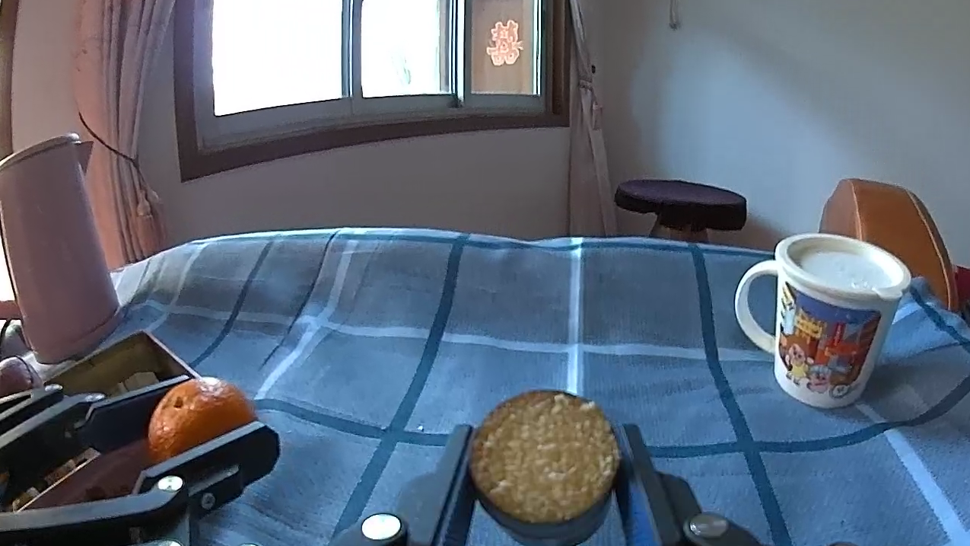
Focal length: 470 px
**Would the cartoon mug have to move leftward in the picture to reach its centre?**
yes

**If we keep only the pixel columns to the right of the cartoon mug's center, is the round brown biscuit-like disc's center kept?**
no

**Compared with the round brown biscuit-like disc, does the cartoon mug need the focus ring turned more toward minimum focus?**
no

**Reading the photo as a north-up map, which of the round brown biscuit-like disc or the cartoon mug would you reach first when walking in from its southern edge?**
the round brown biscuit-like disc

